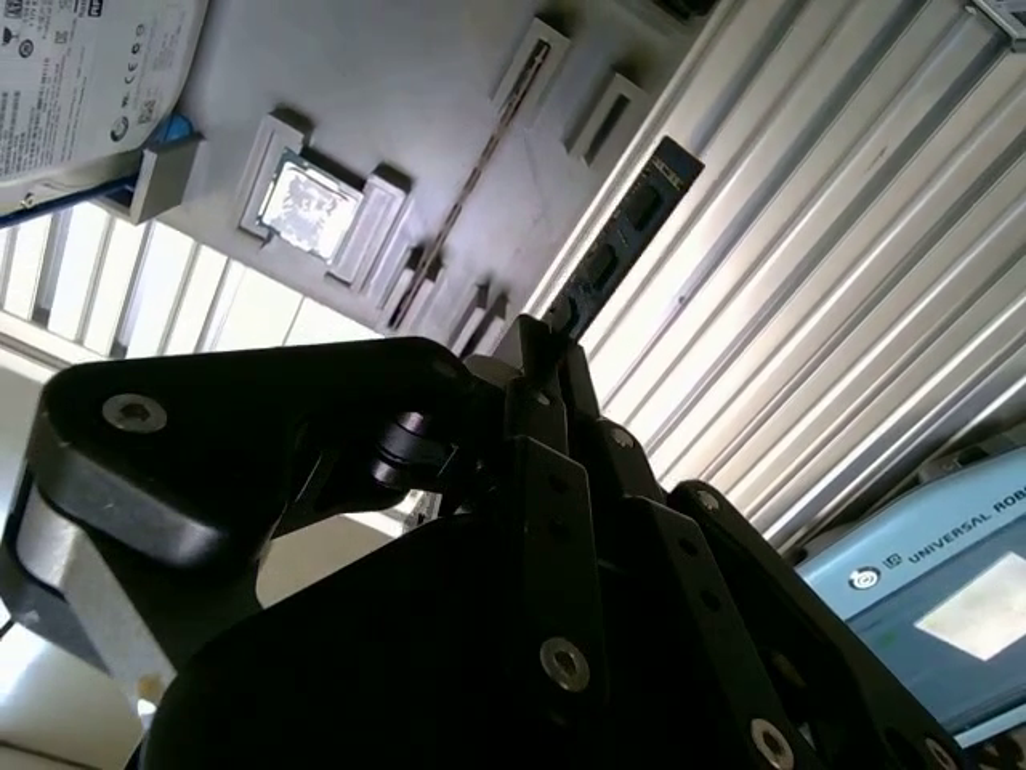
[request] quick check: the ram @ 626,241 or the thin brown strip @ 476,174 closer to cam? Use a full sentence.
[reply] Of the two, the ram @ 626,241 and the thin brown strip @ 476,174, the one nearest the camera is the ram.
